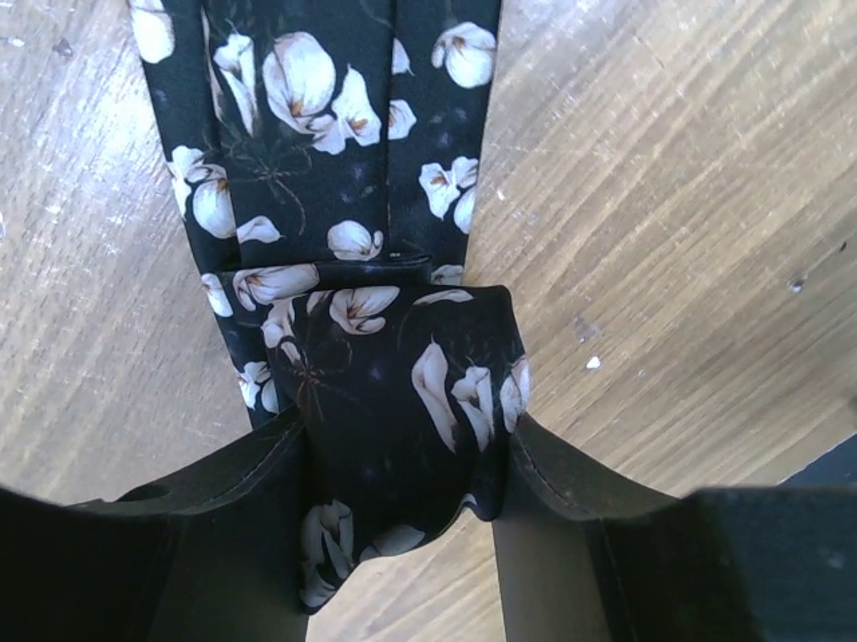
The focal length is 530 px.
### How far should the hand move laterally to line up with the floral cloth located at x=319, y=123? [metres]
left: 0.016

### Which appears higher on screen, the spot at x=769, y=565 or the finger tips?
the finger tips

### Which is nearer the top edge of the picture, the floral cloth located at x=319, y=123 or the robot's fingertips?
the floral cloth located at x=319, y=123

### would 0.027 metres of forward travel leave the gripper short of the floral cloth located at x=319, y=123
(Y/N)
N

